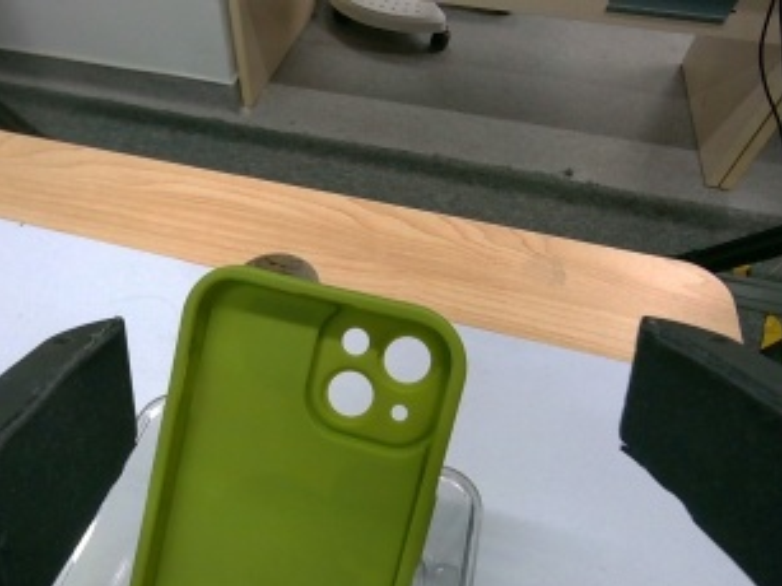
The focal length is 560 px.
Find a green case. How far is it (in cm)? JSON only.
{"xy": [291, 493], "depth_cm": 15.5}
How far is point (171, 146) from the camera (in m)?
1.42
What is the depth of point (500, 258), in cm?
32.4
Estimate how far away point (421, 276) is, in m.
0.32
